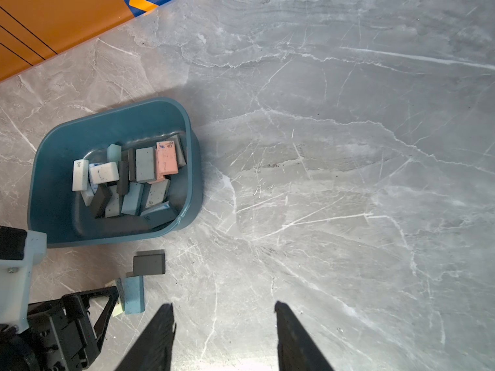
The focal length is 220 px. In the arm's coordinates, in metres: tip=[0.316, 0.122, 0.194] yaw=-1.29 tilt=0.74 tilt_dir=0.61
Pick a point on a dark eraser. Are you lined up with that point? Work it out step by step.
Dark eraser: pixel (147, 264)
Spot straight below the gripper: (268, 272)
Error right in the picture ~ -0.161 m
Error up in the picture ~ 0.005 m
Picture right, in the arm's axes = (cos(yaw), sin(yaw)) = (cos(-1.29), sin(-1.29)) = (0.277, -0.961)
Picture up, in the arm's axes = (-sin(yaw), cos(yaw)) = (0.961, 0.277)
Move = error right * picture right + error up * picture up = -0.161 * (0.277, -0.961) + 0.005 * (0.961, 0.277) = (-0.040, 0.156) m
Target = tip + move = (0.316, 0.122) + (-0.040, 0.156) = (0.276, 0.278) m
Distance to move = sqrt((-0.040)**2 + 0.156**2) = 0.161 m
Lined up (within 0.02 m)? 0.161 >= 0.02, so no
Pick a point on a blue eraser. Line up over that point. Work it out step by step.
Blue eraser: pixel (160, 214)
Spot straight below the gripper: (268, 272)
Error right in the picture ~ -0.139 m
Error up in the picture ~ 0.067 m
Picture right, in the arm's axes = (cos(yaw), sin(yaw)) = (cos(-1.29), sin(-1.29)) = (0.277, -0.961)
Picture up, in the arm's axes = (-sin(yaw), cos(yaw)) = (0.961, 0.277)
Move = error right * picture right + error up * picture up = -0.139 * (0.277, -0.961) + 0.067 * (0.961, 0.277) = (0.026, 0.152) m
Target = tip + move = (0.316, 0.122) + (0.026, 0.152) = (0.342, 0.274) m
Distance to move = sqrt(0.026**2 + 0.152**2) = 0.154 m
Already lined up (within 0.02 m)? 0.154 >= 0.02, so no
